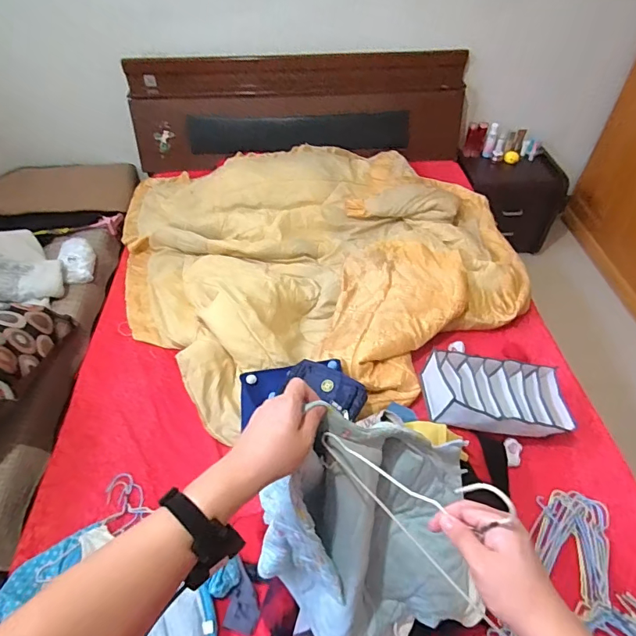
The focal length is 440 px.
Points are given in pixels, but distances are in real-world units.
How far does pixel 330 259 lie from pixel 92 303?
3.206 ft

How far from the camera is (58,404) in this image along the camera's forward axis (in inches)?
56.62

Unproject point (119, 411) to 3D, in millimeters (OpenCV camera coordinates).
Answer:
(-573, 270, 1277)

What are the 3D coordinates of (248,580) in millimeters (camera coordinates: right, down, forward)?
(-156, 584, 983)

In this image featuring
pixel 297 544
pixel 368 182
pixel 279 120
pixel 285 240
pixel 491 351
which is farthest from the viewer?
pixel 279 120

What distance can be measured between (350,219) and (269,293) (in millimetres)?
667

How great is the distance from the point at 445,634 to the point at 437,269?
1.026m

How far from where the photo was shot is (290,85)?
222.8 cm

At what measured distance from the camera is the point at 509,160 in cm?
238.9

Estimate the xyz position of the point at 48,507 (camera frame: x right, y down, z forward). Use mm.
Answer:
(-673, 473, 1102)

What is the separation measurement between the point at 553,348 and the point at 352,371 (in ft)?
2.257

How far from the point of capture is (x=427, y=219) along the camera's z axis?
1840 mm

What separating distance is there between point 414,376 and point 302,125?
1.680 m

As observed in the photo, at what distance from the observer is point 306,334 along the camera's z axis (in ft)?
4.859

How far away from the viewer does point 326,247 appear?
5.664 feet

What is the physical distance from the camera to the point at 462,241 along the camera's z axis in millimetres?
1734

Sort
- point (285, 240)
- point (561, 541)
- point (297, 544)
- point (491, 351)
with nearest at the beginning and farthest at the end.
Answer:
point (297, 544) < point (561, 541) < point (491, 351) < point (285, 240)

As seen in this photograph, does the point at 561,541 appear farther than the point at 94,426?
No

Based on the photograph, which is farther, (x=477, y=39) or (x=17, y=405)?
(x=477, y=39)

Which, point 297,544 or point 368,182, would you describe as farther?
point 368,182

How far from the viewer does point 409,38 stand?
2246mm

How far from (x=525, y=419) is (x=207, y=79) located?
81.35 inches

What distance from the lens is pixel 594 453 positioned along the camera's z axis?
119.9 cm
